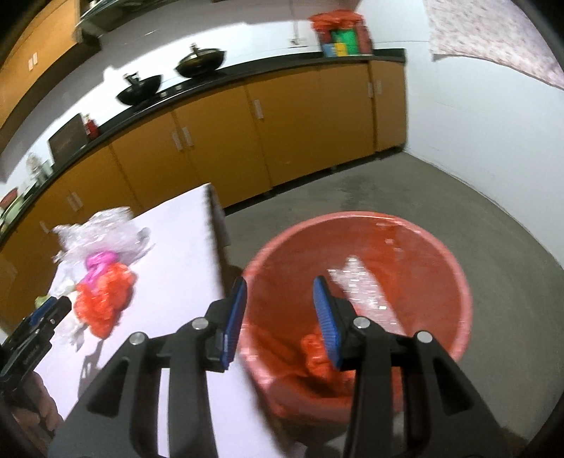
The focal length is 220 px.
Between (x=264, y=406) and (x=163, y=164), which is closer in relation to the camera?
(x=264, y=406)

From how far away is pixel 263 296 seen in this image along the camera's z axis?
269 millimetres

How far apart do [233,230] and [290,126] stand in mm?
654

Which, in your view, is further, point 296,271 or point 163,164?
point 163,164

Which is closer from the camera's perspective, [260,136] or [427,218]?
[427,218]

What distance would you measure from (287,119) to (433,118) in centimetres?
102.6

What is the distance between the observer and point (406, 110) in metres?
1.246

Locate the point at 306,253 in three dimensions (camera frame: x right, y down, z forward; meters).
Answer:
(0.039, 0.035, 0.331)

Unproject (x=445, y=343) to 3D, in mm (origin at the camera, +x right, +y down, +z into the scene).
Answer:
(180, 124, 160)

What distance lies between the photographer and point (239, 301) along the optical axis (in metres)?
0.097

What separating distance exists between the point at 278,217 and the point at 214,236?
33.59 inches

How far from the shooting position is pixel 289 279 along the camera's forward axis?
0.326 m

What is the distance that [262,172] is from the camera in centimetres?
120.7

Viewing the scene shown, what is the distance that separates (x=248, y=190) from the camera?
123.9 centimetres

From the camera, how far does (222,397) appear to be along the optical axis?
0.146 m

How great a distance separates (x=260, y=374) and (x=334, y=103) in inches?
51.58

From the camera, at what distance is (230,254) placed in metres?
1.046
